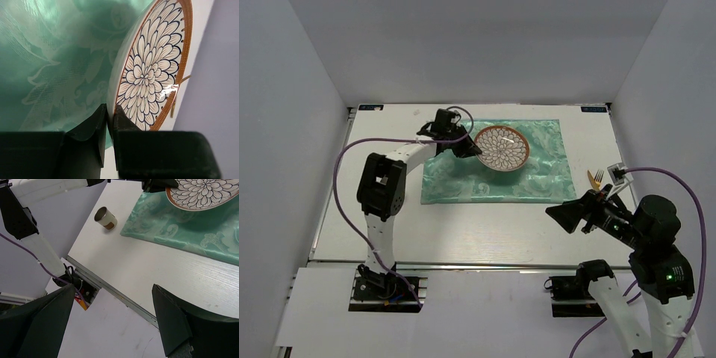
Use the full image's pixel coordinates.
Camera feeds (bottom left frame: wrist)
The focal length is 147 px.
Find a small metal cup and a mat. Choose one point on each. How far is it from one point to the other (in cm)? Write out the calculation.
Small metal cup: pixel (105, 218), depth ≈ 63.2 cm
Mat: pixel (179, 228), depth ≈ 46.7 cm
Gap across the image ≈ 26.9 cm
Depth gap = 63.2 - 46.7 = 16.5 cm
Straight-line distance = √(gap across the image² + depth gap²) = √(26.9² + 16.5²) = 31.6 cm
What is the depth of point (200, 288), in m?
0.384
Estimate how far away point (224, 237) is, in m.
0.380
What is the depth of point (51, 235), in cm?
81.5
